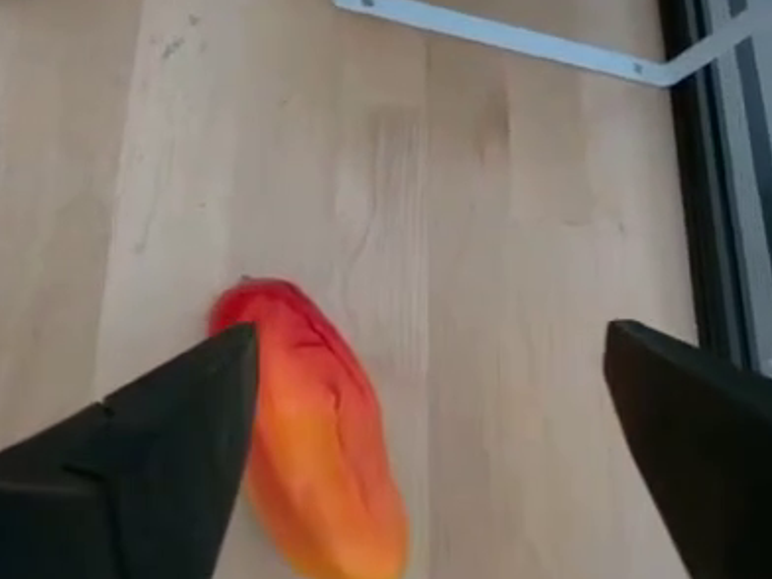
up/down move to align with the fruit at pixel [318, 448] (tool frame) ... down by 8.2cm
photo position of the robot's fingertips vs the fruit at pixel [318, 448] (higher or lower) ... higher
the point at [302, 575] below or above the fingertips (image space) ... below
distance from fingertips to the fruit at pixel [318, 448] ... 11.6cm
